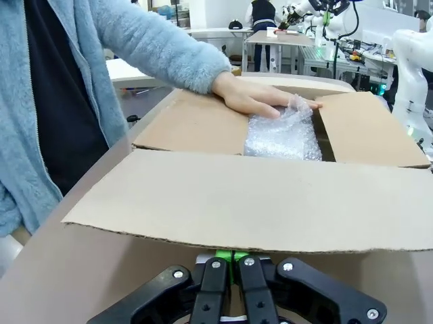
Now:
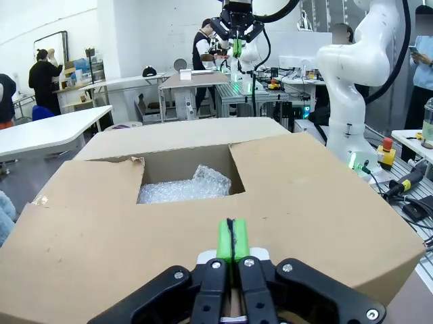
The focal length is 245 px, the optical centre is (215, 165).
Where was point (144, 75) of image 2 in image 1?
[230, 27]
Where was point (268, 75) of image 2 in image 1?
[351, 46]
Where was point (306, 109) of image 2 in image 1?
[382, 86]
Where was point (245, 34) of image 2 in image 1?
[334, 8]
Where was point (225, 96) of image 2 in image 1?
[308, 58]
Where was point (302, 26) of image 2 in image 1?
[388, 5]
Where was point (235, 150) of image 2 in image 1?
[318, 92]
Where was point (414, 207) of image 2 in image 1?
out of view
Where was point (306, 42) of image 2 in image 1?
[390, 21]
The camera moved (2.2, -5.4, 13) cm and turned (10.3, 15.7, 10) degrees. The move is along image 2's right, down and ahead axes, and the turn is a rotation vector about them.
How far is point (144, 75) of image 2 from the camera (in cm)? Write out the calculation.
In image 1: (230, 27)
Lens distortion: too large to triangulate
Estimated depth ≈ 285.0 cm
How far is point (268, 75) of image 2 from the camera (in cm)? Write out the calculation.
In image 1: (351, 46)
Lens distortion: too large to triangulate
Estimated depth ≈ 259.0 cm
